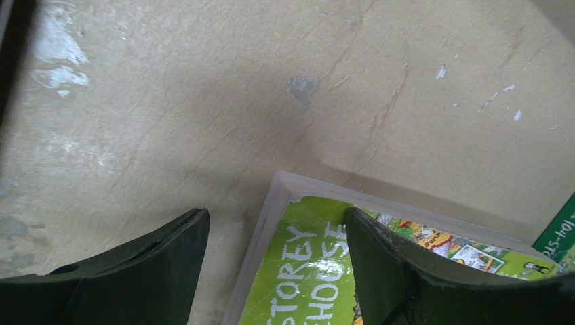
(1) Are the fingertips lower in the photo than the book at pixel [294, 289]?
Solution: No.
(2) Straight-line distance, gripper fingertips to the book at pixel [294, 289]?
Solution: 42 mm, roughly.
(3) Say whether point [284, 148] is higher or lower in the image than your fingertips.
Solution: In the image, point [284, 148] appears higher than the fingertips.
